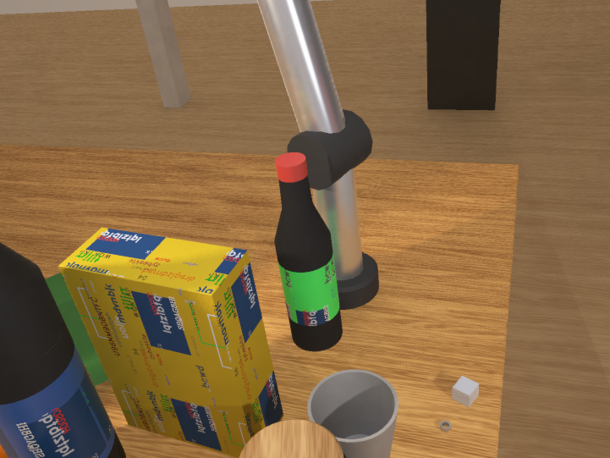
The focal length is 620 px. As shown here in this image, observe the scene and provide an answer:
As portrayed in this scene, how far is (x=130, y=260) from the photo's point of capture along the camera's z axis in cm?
52.5

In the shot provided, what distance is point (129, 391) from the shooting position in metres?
0.610

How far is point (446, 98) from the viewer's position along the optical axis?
110.61 inches

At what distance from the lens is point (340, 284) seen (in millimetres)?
744

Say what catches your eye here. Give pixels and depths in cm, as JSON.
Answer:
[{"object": "box", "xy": [178, 335], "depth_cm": 52.2}, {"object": "cup", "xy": [358, 416], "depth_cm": 59.1}, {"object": "block", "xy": [465, 391], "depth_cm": 60.8}, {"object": "bottle", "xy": [305, 260], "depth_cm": 63.2}]

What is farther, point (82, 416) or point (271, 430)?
point (82, 416)

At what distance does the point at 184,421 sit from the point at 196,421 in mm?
17

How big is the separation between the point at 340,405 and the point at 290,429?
112 mm

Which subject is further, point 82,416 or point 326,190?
point 326,190

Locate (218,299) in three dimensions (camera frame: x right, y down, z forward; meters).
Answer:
(-0.067, 0.055, 0.484)

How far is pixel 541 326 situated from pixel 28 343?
1464mm

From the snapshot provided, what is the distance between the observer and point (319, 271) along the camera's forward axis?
645 millimetres

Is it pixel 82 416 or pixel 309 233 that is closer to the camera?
pixel 82 416

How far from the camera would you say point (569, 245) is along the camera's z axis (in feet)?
6.311

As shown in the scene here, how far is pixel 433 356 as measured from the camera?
676 mm

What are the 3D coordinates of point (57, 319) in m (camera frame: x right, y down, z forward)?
(-0.200, 0.073, 0.501)

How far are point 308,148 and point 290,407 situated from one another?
0.270 metres

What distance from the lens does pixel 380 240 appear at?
0.866m
